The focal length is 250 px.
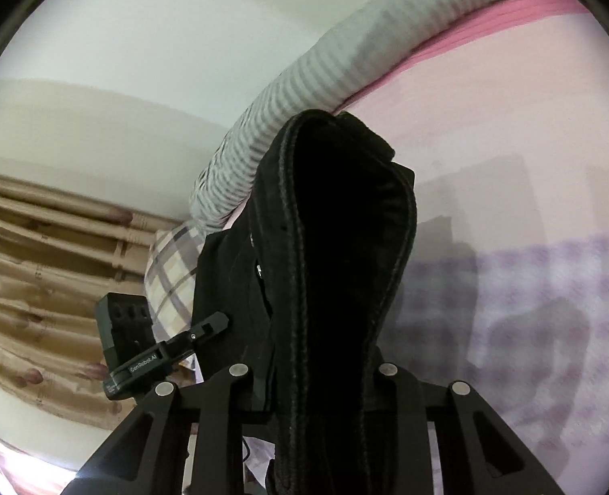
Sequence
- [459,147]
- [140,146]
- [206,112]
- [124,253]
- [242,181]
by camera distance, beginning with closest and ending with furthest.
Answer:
[459,147] → [242,181] → [206,112] → [140,146] → [124,253]

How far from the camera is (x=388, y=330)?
0.191m

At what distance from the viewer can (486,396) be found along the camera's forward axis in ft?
0.359

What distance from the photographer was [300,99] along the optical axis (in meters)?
0.299

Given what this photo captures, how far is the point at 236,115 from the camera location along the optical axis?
51.0 centimetres

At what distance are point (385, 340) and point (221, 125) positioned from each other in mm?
586

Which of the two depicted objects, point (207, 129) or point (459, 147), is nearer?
point (459, 147)

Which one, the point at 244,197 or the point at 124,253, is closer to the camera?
the point at 244,197

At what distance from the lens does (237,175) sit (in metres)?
0.428

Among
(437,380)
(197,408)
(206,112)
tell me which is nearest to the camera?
(197,408)

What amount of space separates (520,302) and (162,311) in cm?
88.3

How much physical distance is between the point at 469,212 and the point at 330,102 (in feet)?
0.806

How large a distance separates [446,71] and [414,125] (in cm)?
8.2

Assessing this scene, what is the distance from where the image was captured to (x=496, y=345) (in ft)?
0.383

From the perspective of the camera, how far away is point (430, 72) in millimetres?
200

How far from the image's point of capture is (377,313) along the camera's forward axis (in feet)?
0.296

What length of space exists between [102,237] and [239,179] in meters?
0.901

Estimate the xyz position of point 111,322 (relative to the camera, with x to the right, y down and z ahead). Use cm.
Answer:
(-20.7, 7.6, 19.7)

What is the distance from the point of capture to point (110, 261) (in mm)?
856

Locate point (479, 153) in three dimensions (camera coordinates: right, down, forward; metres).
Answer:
(0.139, -0.078, 0.153)

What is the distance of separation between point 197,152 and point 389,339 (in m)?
0.682

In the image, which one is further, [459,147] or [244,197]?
[244,197]

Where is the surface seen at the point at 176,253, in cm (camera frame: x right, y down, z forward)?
(-43.3, 1.7, 76.0)
